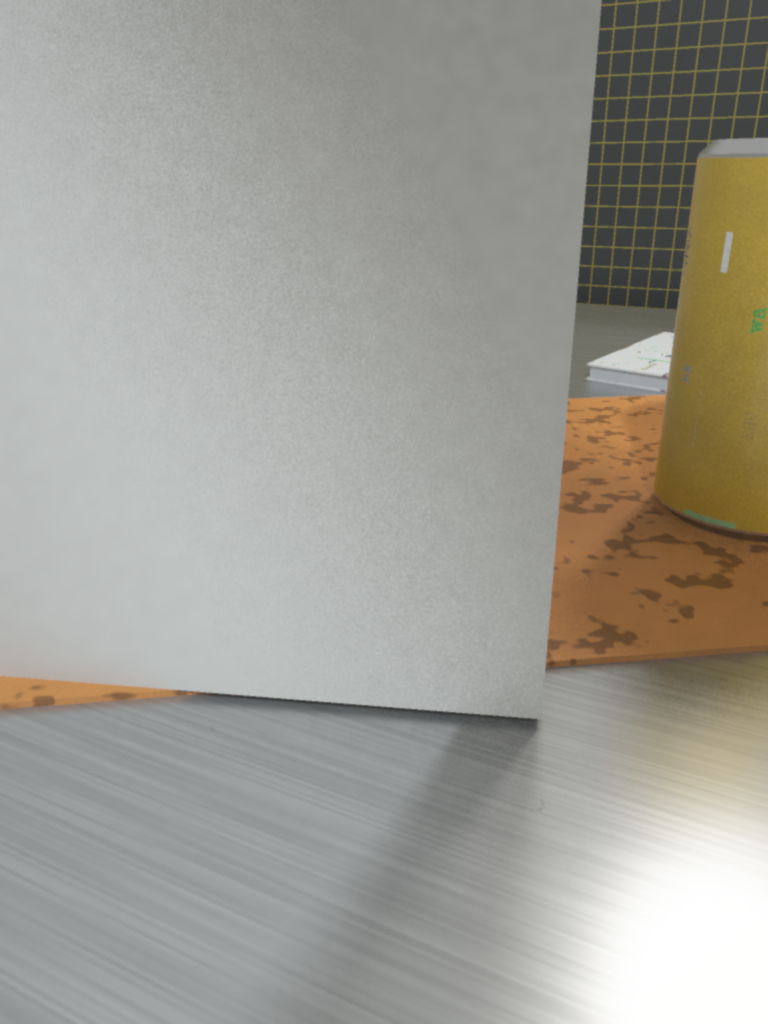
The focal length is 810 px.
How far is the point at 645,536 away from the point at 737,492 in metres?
0.032

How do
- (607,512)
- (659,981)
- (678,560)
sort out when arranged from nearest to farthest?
(659,981) → (678,560) → (607,512)

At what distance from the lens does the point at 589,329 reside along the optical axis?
61.4cm

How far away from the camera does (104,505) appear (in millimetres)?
179

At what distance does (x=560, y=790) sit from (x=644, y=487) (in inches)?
6.87

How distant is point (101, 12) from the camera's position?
5.52 inches

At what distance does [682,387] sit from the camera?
0.887 feet

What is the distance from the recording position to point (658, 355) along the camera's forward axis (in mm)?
490

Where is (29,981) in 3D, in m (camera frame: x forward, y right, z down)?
(0.129, -0.056, 0.074)

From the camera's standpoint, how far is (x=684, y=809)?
16.2 cm

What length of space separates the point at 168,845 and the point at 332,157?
131mm

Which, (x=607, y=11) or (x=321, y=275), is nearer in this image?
(x=321, y=275)

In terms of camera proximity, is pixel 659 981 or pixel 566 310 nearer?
pixel 659 981

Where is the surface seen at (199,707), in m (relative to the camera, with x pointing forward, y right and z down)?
(0.193, -0.044, 0.046)

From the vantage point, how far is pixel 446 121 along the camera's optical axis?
0.458 ft

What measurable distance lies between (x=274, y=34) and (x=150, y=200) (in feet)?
0.120

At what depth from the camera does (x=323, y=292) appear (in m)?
0.154

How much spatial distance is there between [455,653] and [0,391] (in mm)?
113

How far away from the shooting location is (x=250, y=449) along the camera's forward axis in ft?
0.554

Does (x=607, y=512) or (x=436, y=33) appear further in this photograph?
(x=607, y=512)

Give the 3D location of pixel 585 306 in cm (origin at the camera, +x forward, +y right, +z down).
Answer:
(70.9, 17.6, -17.9)

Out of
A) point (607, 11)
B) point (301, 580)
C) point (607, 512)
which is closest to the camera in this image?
point (301, 580)
